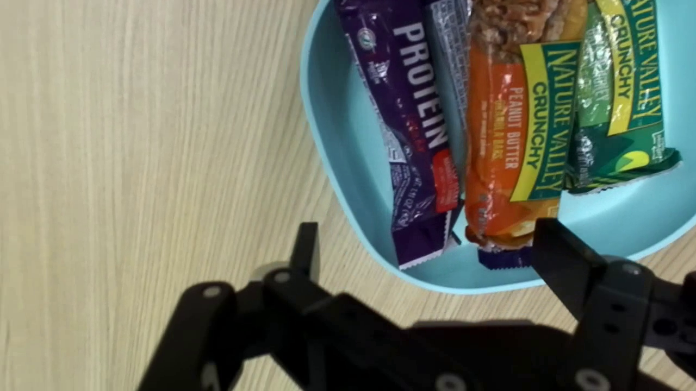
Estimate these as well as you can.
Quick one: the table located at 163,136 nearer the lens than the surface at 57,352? yes
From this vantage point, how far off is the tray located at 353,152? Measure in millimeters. 227
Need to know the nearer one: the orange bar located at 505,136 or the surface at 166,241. orange bar located at 505,136
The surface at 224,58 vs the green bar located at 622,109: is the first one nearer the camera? no
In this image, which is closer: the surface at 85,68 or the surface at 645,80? surface at 645,80
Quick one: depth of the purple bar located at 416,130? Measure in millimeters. 187
